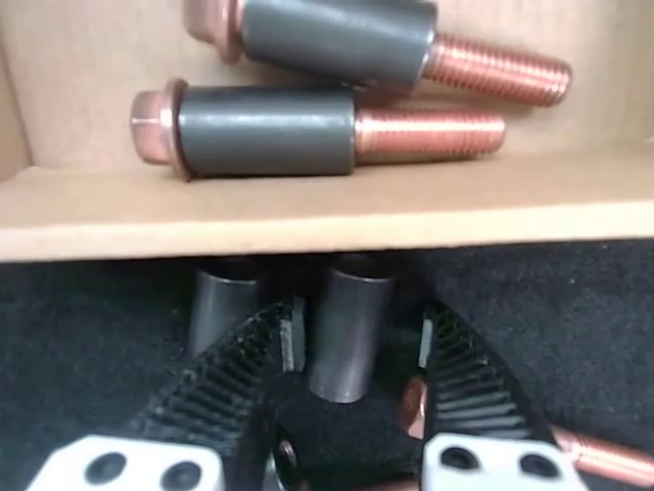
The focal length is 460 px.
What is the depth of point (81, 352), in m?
0.141
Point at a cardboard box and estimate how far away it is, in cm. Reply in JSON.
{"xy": [308, 210], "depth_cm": 8.2}
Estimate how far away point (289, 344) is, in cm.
11.9
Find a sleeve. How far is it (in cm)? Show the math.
Location: (347, 308)
Edges: (327, 400), (366, 255)
Size in pixels = √((366 − 327)² + (400 − 255)²) = 150 px
True size ≈ 4.0 cm
Distance from the camera = focal length × true size ÷ size in pixels = 460 × 4.0 ÷ 150 = 12.3 cm
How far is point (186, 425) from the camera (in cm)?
8.6
